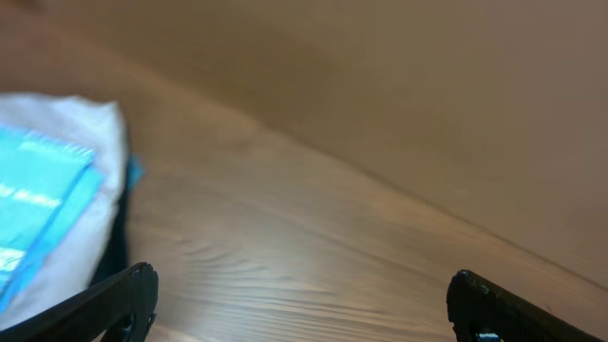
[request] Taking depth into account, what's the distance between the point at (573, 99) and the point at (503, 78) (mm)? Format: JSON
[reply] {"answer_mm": 91}
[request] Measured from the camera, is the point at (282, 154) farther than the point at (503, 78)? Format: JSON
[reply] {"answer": true}
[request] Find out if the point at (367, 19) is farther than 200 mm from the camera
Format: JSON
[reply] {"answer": true}
